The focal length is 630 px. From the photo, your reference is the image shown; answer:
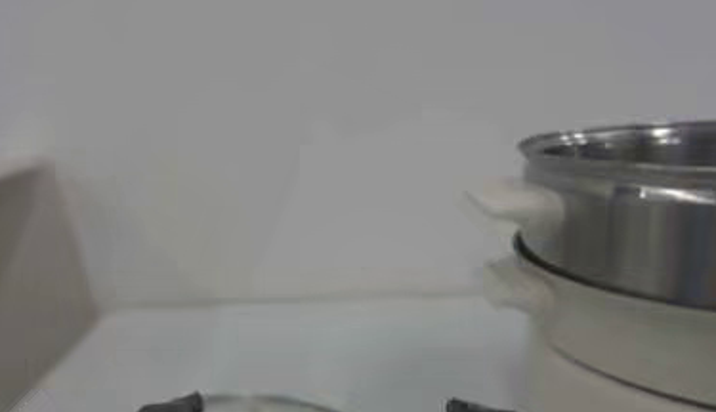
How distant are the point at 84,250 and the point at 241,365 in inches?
11.37

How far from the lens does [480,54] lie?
0.736m

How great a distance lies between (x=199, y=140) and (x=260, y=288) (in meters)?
0.201

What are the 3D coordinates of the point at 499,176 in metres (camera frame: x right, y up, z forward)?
(0.165, 0.034, 0.770)

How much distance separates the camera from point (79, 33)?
0.718 metres

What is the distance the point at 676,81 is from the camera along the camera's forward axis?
744 millimetres

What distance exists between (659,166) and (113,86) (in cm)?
60.3

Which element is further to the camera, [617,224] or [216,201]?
[216,201]

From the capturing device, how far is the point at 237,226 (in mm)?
775

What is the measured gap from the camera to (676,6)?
28.56 inches

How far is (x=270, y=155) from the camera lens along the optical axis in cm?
75.6

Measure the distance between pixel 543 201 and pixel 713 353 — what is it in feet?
0.413

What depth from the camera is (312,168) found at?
761 millimetres

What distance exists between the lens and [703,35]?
28.81 inches

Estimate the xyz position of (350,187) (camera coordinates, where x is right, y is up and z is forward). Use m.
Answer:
(-0.011, 0.021, 0.768)

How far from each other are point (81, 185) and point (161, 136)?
0.123m

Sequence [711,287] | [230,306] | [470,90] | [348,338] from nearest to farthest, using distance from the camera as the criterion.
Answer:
1. [711,287]
2. [348,338]
3. [470,90]
4. [230,306]

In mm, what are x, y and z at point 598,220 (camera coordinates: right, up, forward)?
(139, -9, 378)

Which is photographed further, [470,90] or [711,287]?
[470,90]

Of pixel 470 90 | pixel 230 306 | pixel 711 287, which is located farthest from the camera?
pixel 230 306

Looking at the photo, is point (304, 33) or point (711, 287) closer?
point (711, 287)

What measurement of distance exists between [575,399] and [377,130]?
41.6 cm

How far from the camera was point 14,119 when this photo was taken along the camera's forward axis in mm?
739
